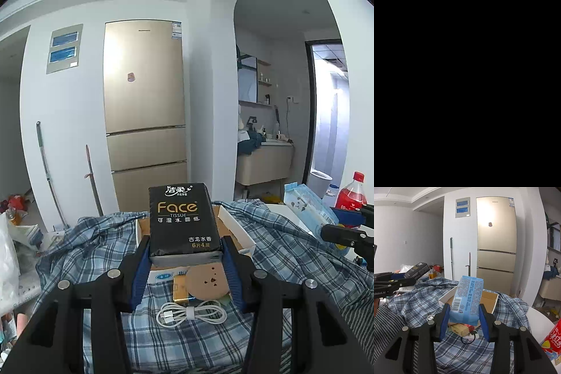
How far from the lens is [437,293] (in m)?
0.510

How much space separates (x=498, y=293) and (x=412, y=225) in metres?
3.095

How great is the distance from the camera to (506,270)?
1.099 metres

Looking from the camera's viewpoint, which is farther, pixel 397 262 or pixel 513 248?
pixel 397 262

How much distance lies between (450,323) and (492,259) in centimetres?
103.3

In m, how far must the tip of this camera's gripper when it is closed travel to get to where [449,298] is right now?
0.357

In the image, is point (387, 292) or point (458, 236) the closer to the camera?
point (387, 292)

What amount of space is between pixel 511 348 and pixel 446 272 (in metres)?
2.083

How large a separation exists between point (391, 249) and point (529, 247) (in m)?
3.104

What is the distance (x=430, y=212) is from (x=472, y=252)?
2.631m

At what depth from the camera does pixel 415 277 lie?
0.606 ft

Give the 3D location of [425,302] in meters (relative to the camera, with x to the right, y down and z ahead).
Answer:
(-0.229, 0.118, 0.430)

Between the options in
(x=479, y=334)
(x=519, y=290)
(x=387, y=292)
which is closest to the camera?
(x=387, y=292)

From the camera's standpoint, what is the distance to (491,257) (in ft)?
3.679

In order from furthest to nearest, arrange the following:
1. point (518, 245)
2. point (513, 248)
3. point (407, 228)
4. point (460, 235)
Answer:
point (407, 228) > point (460, 235) > point (518, 245) > point (513, 248)

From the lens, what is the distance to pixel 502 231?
0.931m

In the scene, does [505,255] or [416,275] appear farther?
[505,255]

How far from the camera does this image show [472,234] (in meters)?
1.588

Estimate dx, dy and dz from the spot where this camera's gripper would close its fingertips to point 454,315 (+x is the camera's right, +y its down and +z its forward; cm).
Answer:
(-1.1, 0.7, -1.6)

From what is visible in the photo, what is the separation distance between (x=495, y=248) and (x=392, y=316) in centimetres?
119.1

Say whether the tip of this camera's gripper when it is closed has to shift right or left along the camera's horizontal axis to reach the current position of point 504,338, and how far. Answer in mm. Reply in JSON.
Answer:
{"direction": "right", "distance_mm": 35}

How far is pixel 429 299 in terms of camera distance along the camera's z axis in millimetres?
458

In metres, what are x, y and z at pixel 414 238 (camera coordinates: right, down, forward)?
(-1.700, -1.399, 2.288)

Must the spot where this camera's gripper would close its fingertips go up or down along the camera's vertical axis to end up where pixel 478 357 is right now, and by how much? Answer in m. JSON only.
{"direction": "down", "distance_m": 0.185}

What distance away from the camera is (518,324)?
280 mm

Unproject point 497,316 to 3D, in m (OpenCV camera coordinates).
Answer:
(0.137, 0.157, 0.353)

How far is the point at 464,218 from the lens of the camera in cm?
150.4
